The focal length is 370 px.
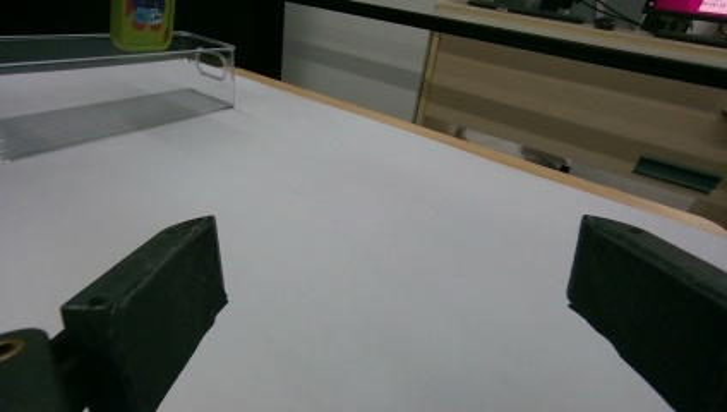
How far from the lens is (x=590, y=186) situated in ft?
1.513

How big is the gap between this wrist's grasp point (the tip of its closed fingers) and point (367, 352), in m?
0.105

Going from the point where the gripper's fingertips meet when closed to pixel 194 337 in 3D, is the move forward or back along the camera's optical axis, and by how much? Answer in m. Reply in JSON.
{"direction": "back", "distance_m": 0.033}

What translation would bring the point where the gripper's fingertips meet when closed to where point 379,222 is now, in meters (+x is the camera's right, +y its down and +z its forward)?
(0.005, 0.004, 0.184)

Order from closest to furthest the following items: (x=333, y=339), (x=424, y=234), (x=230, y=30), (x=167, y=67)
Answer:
(x=333, y=339)
(x=424, y=234)
(x=167, y=67)
(x=230, y=30)

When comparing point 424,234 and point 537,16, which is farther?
point 537,16

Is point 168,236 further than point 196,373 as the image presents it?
No

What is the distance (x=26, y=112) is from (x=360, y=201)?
0.305 metres

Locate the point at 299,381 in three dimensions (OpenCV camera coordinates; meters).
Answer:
(-0.029, 0.082, 0.174)

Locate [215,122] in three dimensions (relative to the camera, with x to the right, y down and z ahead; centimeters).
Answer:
(-16.9, -9.7, 42.7)

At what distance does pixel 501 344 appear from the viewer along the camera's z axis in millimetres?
208

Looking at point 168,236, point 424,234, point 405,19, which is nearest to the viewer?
point 168,236

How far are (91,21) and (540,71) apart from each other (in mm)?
1406

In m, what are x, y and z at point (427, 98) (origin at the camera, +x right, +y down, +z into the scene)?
(0.276, -0.454, 1.558)

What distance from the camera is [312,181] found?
13.33 inches

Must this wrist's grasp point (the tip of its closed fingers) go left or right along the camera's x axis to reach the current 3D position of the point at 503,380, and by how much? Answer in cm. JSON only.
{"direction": "right", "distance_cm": 6.3}

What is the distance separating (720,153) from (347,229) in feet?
4.549

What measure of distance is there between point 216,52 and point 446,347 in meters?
0.402

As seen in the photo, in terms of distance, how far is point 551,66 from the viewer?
1261 mm

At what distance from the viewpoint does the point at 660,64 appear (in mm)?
863

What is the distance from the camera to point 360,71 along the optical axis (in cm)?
163.1

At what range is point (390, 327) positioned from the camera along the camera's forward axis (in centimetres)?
20.9

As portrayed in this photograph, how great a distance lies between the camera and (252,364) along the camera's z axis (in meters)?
0.179

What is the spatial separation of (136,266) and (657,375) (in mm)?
103

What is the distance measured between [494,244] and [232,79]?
0.367 metres

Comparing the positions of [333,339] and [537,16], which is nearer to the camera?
[333,339]

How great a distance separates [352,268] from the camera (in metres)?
0.246
